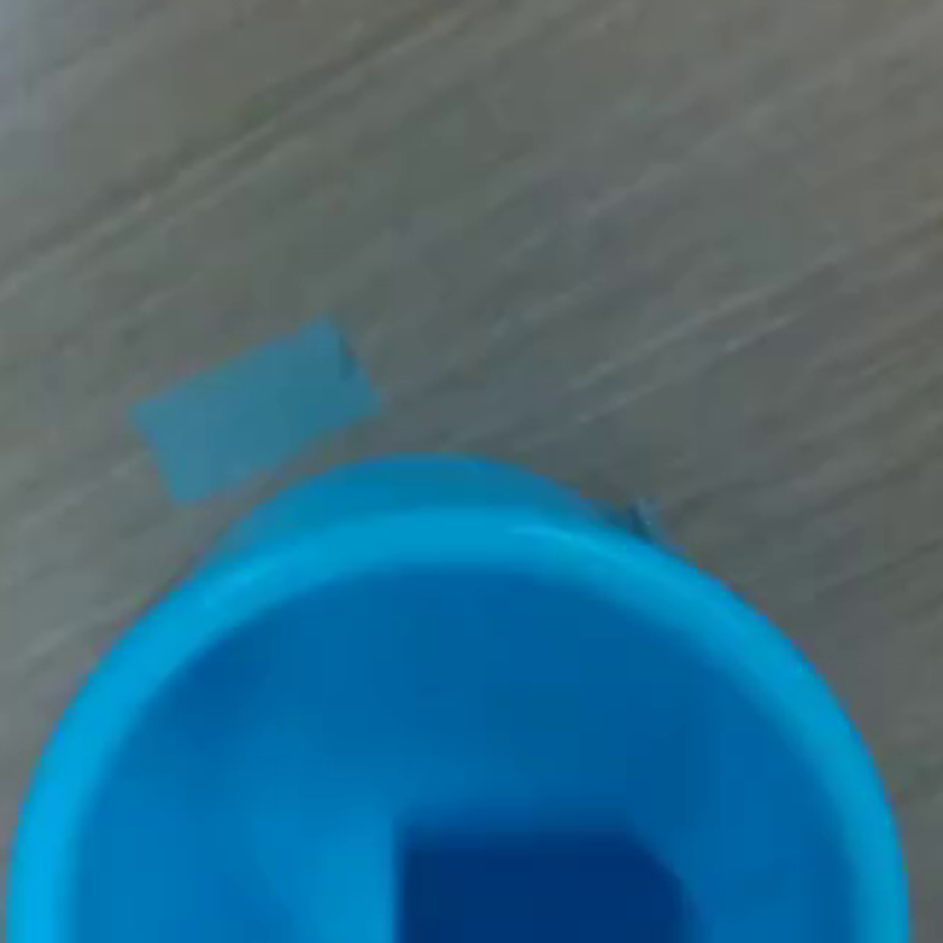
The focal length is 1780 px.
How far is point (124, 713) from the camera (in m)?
0.197
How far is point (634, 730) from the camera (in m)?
0.262
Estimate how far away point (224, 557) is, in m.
0.209
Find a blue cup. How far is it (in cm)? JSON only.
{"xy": [443, 730], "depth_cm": 26.5}
